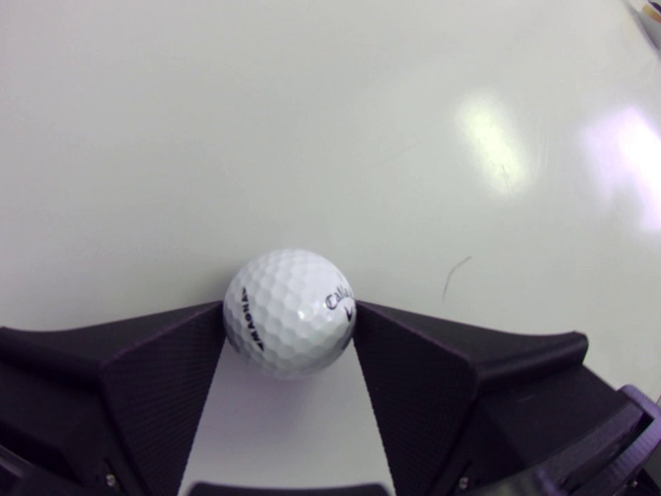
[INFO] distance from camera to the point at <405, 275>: 0.129 metres.
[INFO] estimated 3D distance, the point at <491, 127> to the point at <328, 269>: 0.106 metres.
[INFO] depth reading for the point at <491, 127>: 0.132 metres.
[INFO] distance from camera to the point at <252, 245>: 0.122 metres.
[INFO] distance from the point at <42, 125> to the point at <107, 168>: 0.065 metres.
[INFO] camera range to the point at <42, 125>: 0.108 metres.
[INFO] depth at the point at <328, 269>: 0.118 metres.
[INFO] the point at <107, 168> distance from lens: 0.115 metres.
